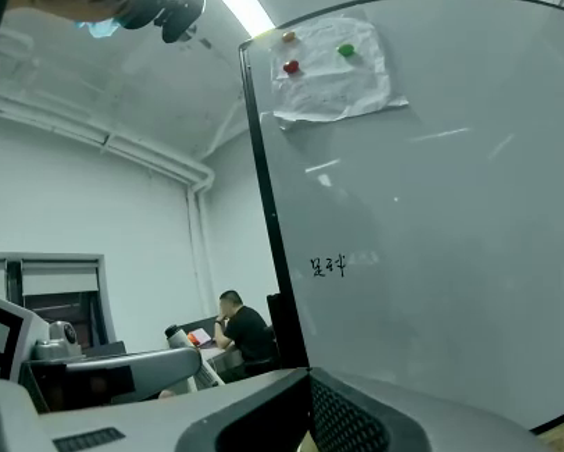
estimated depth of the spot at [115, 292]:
164 cm
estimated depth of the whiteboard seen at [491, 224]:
20 cm
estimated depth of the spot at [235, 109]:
263 cm
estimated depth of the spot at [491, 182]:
20 cm
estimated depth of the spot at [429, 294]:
21 cm
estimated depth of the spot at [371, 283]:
25 cm
